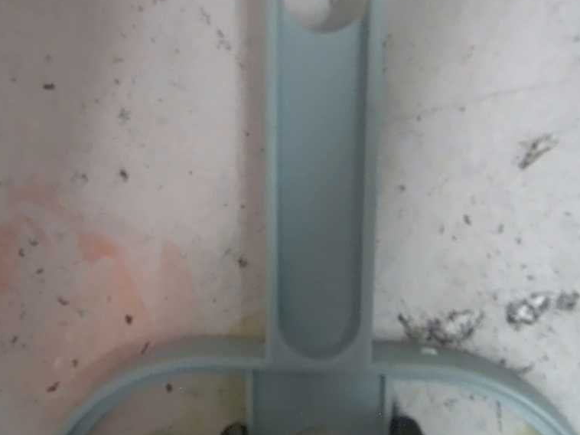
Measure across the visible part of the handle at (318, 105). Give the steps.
Actual size ≈ 1.9 cm
Edge pixels: (267, 105), (378, 106)
Size in pixels = √((378 - 267)² + (106 - 105)²) = 111 px
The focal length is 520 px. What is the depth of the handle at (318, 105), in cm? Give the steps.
Distance = focal length · actual size / size in pixels = 520 · 1.9 / 111 = 8.9 cm
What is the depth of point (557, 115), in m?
0.088
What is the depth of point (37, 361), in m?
0.100
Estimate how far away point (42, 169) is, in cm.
9.6
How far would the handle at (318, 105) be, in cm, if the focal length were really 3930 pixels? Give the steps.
Distance = focal length · actual size / size in pixels = 3930 · 1.9 / 111 = 67.3 cm
